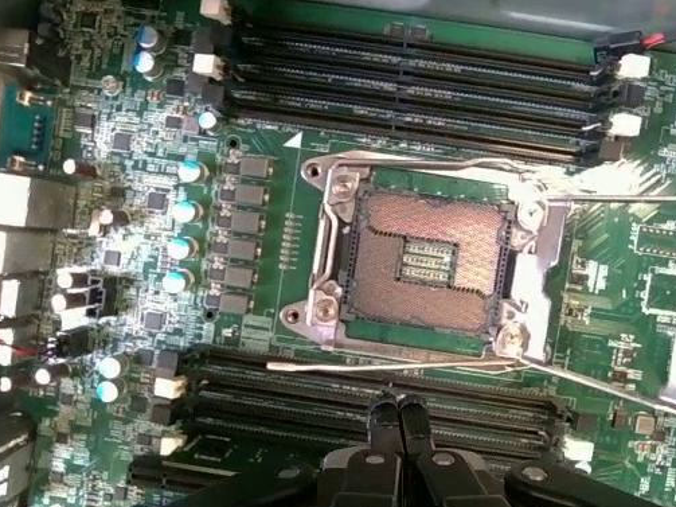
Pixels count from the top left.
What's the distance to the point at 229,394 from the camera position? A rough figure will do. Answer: approx. 20 cm
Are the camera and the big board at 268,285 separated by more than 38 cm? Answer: no
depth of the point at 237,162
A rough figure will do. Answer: approx. 20 cm
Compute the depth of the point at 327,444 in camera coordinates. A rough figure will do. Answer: approx. 20 cm
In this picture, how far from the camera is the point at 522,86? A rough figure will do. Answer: approx. 19 cm
